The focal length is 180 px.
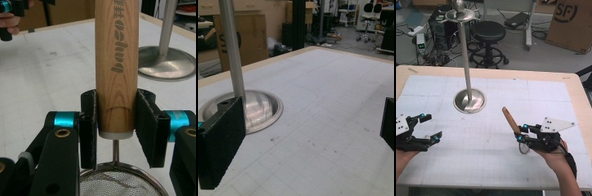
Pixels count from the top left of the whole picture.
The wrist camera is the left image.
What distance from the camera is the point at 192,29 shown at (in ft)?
8.116

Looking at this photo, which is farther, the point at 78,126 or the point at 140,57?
the point at 140,57

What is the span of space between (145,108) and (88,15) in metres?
2.006

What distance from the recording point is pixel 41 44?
46.1 cm

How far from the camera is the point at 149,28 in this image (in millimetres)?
534

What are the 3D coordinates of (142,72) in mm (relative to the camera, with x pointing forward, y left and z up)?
(329, -82, 46)

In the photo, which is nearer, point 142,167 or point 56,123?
point 56,123

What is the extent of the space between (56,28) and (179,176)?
0.566m

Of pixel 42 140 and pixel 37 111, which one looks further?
pixel 37 111

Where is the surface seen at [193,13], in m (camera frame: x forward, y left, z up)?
(2.538, -1.382, 1.218)

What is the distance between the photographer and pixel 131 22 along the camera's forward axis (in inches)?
3.32

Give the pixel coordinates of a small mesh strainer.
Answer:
[121,181]

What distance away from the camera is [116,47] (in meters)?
0.083

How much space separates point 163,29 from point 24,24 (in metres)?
1.676

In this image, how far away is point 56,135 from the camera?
6.6 centimetres

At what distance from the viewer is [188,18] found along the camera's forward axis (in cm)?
283.8

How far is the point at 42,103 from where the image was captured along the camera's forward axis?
279 mm
